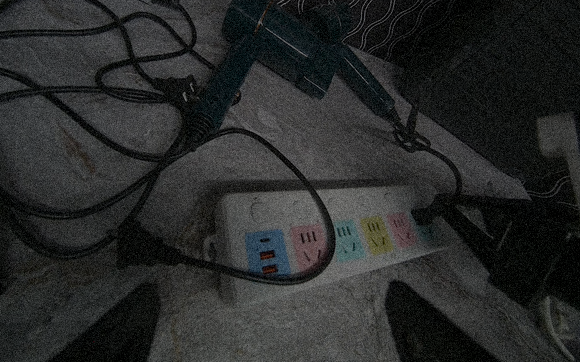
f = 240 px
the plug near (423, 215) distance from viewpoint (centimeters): 29.9
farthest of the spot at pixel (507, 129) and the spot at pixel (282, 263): spot at pixel (507, 129)
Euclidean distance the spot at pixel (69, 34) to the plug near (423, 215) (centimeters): 41.3
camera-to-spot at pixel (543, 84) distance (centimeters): 40.1
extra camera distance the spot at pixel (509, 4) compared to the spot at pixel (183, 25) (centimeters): 5.2
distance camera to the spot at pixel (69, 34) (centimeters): 20.6
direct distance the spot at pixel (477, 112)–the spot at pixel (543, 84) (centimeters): 8.7
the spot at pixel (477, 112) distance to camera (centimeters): 46.3
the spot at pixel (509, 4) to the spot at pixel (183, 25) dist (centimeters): 44.1
